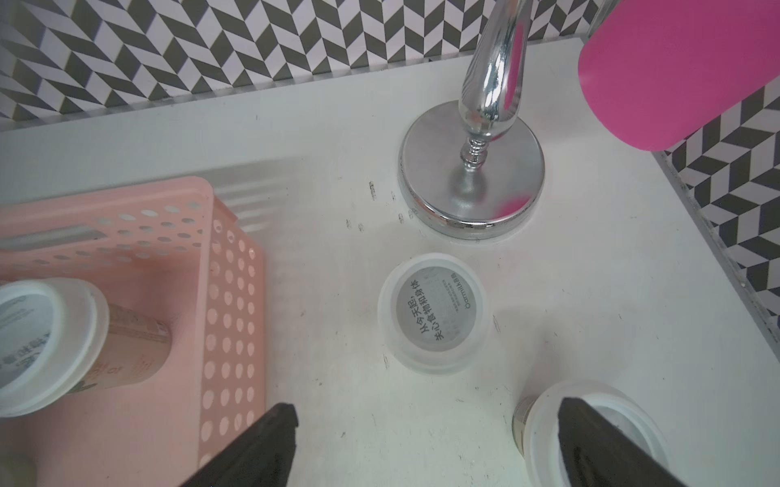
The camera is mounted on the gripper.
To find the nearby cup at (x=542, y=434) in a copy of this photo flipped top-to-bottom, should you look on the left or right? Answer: right
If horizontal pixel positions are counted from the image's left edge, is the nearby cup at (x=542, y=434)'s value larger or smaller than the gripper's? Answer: larger
